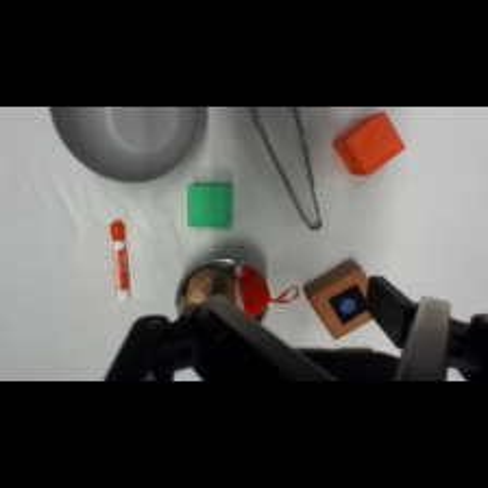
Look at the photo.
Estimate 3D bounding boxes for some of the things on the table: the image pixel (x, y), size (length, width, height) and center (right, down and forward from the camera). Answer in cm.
orange block: [375, 140], [6.5, 5.9, 5.1], [16.1, -13.1, 35.4] cm
brown wooden block: [338, 297], [9.0, 8.9, 4.3], [15.2, 8.5, 41.2] cm

